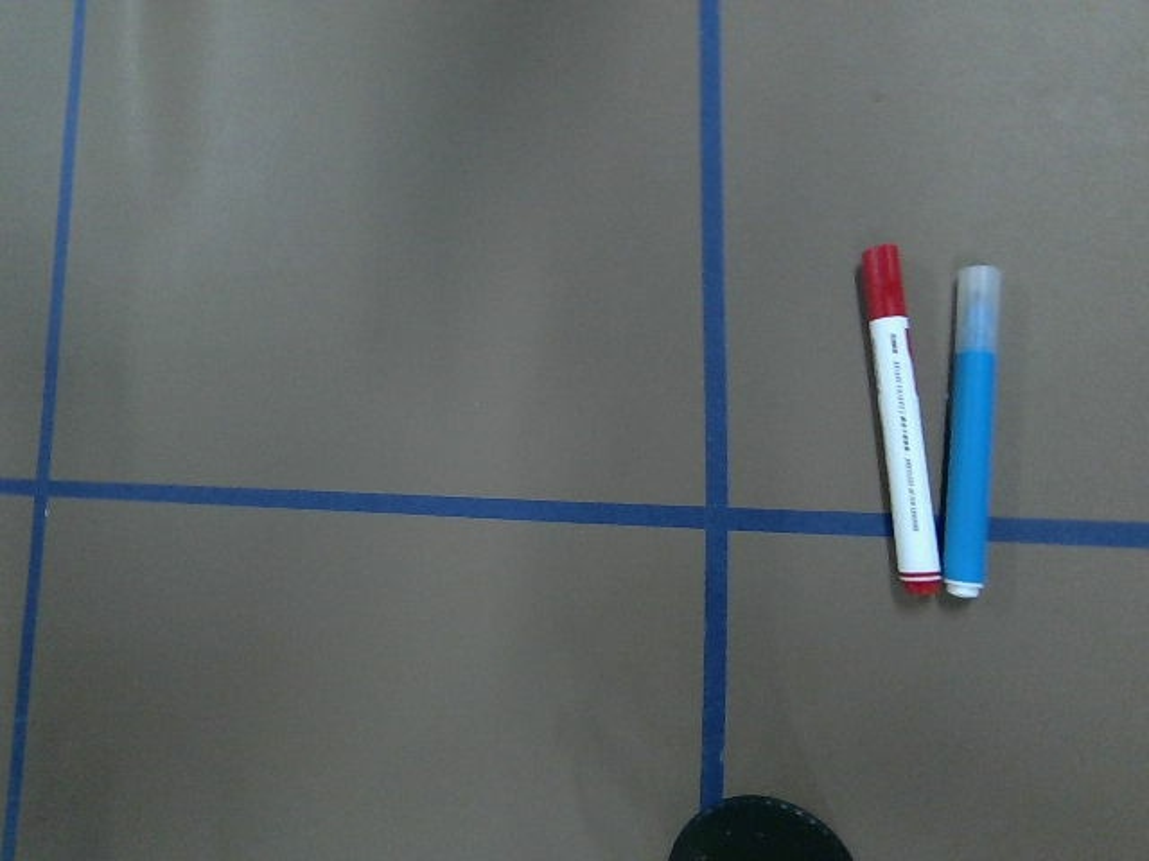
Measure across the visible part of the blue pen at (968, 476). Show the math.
True span ≈ 13.5 cm
Edges: (962, 598), (980, 266)
Span in pixels = √((980 − 962)² + (598 − 266)²) = 332 px
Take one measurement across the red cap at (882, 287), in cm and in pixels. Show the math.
True span ≈ 3.0 cm
Edges: (877, 247), (887, 316)
Span in pixels = √((887 − 877)² + (316 − 247)²) = 70 px
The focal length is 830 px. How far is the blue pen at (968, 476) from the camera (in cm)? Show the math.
Depth = focal length × true span ÷ span in pixels = 830 × 13.5 ÷ 332 = 33.8 cm
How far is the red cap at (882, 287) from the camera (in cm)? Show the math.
Depth = focal length × true span ÷ span in pixels = 830 × 3.0 ÷ 70 = 35.6 cm
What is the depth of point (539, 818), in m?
0.384
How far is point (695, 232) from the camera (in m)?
0.388
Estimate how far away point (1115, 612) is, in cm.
32.2
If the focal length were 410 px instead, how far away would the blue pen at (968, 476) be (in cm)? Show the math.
Depth = focal length × true span ÷ span in pixels = 410 × 13.5 ÷ 332 = 16.7 cm
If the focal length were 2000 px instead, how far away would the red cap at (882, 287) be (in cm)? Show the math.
Depth = focal length × true span ÷ span in pixels = 2000 × 3.0 ÷ 70 = 85.7 cm
